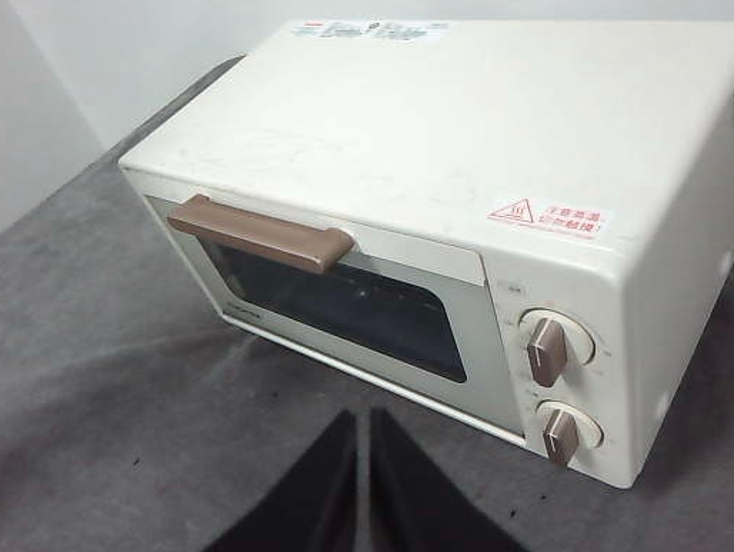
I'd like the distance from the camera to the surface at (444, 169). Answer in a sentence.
From where the picture was taken, the surface at (444, 169) is about 339 millimeters away.
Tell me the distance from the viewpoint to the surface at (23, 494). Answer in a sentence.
The surface at (23, 494) is at a depth of 529 millimeters.
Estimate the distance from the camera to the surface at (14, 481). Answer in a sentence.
The distance between the lens and the surface at (14, 481) is 542 millimeters.
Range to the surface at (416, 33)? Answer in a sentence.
The surface at (416, 33) is at a depth of 466 millimeters.
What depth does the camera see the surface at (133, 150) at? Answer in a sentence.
In this image, the depth of the surface at (133, 150) is roughly 462 millimeters.
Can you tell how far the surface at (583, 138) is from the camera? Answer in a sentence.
The camera is separated from the surface at (583, 138) by 325 millimeters.
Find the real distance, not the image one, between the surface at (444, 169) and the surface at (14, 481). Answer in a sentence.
As the crow flies, the surface at (444, 169) to the surface at (14, 481) is 455 millimeters.
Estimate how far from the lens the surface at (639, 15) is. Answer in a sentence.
The picture puts the surface at (639, 15) at a depth of 666 millimeters.
